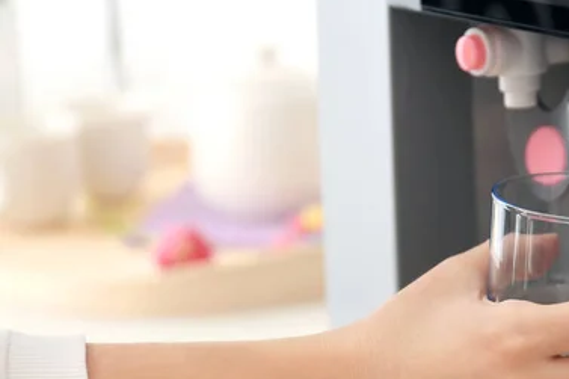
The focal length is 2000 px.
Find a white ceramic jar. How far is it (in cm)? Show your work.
Pixel: (257, 142)
Edge pixels: (243, 218), (272, 53)
Span in pixels = √((272 − 243)² + (218 − 53)²) = 168 px
Real span ≈ 14.4 cm
Depth = focal length × real span / span in pixels = 2000 × 14.4 / 168 = 171.4 cm
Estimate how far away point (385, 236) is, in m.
1.17
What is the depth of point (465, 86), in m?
1.17
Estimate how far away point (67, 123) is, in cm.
175.0
